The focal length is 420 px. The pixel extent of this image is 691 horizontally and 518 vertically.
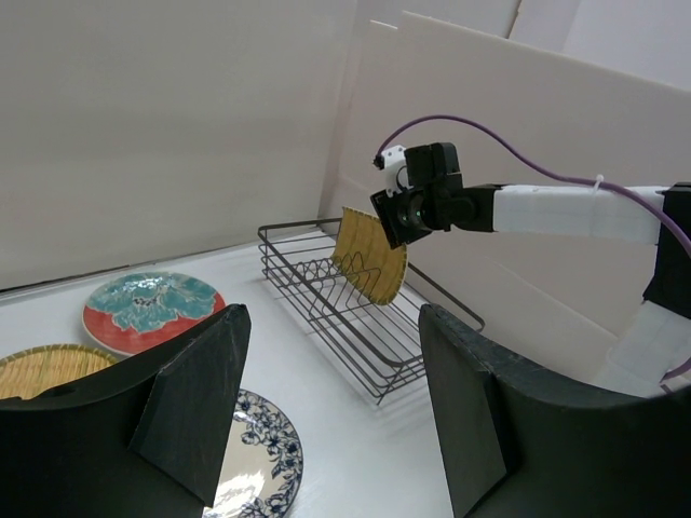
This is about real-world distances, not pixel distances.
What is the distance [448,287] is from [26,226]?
804 millimetres

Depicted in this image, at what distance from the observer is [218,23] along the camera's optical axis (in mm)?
713

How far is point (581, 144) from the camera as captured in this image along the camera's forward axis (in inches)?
27.93

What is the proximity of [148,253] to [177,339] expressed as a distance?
80.4cm

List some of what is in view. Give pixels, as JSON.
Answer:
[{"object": "dish rack", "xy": [356, 325]}]

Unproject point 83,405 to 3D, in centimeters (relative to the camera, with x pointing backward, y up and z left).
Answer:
(-6.1, -2.0, 3.9)

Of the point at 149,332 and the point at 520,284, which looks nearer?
the point at 149,332

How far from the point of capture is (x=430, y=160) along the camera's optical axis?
584mm

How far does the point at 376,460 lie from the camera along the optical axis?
1.886 feet

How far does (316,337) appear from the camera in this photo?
761 mm

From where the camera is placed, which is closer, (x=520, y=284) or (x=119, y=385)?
(x=119, y=385)

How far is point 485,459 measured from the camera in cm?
8.1

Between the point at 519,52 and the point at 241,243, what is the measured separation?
27.42 inches

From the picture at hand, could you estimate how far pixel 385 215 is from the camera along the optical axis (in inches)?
27.12

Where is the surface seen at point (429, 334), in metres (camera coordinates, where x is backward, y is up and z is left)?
(-0.137, -0.022, -0.026)

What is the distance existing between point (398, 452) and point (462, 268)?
1.533 ft

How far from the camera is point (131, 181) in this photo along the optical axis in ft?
2.414

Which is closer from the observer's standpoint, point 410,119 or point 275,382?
point 275,382
